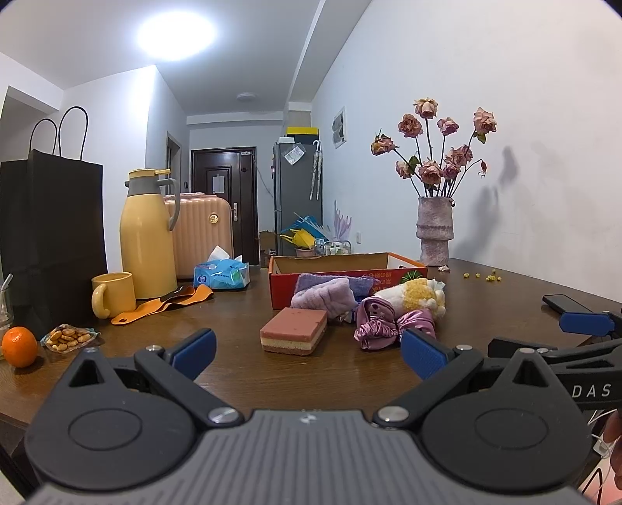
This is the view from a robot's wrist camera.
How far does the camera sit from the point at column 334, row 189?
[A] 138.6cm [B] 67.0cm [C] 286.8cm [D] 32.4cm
[C] 286.8cm
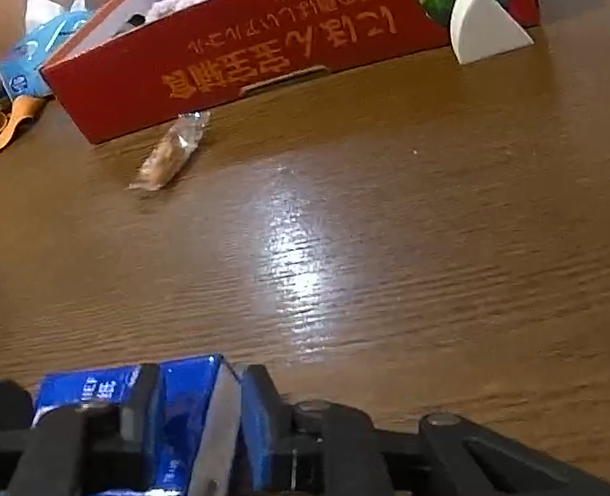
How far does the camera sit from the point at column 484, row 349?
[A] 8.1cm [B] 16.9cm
[B] 16.9cm
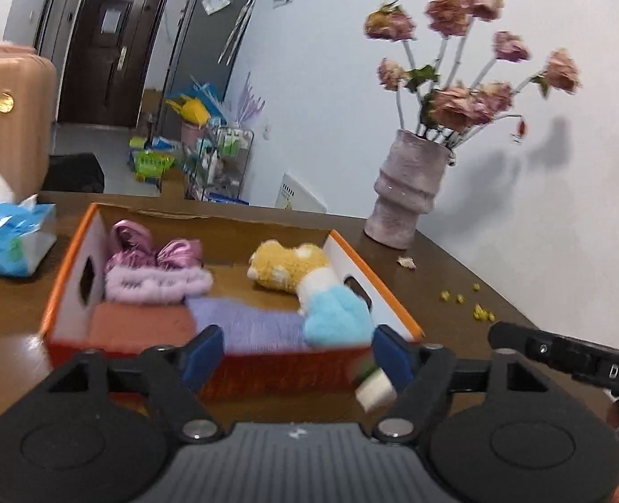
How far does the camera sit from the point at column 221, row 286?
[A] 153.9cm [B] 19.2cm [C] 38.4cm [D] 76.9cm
[C] 38.4cm
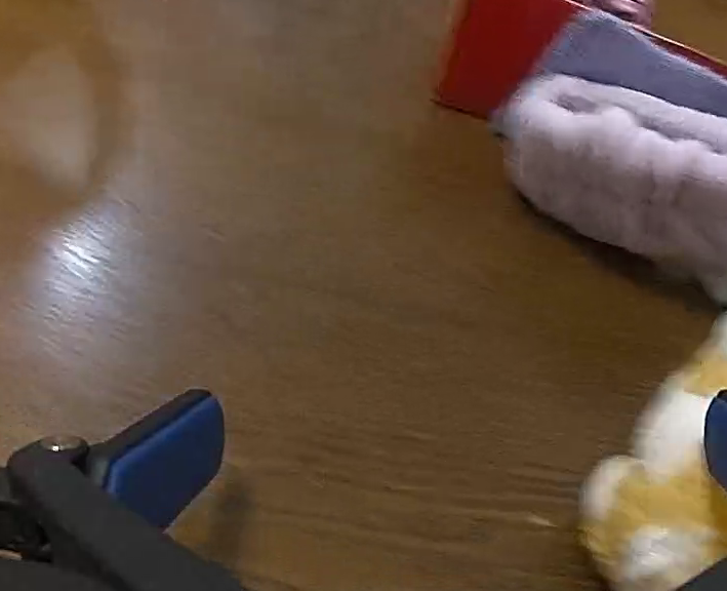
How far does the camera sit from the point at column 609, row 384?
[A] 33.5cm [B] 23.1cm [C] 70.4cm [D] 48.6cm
[B] 23.1cm
